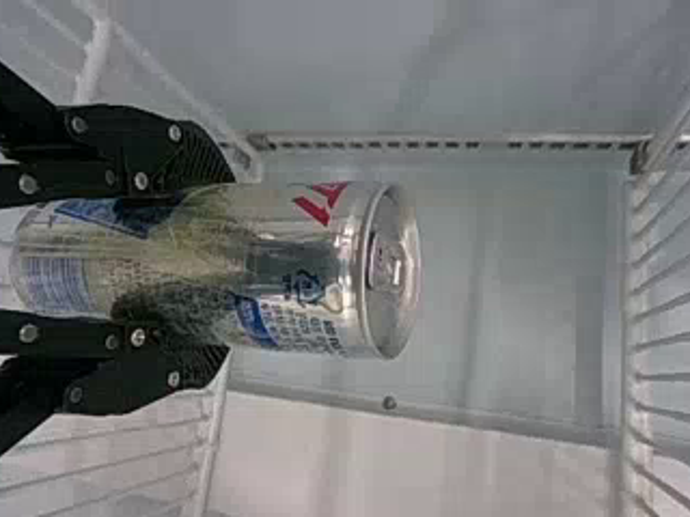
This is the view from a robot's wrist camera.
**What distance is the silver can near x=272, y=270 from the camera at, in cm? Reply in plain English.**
The distance between the lens and the silver can near x=272, y=270 is 13.2 centimetres.

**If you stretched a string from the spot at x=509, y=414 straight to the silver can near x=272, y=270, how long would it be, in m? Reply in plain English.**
Going straight from the spot at x=509, y=414 to the silver can near x=272, y=270 covers 0.244 metres.

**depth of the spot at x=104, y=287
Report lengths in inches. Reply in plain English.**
The z-distance from the camera to the spot at x=104, y=287 is 6.1 inches.

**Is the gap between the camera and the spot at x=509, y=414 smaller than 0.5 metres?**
Yes

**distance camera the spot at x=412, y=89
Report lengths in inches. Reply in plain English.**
The distance between the lens and the spot at x=412, y=89 is 10.6 inches.

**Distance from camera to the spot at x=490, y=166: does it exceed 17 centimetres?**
Yes

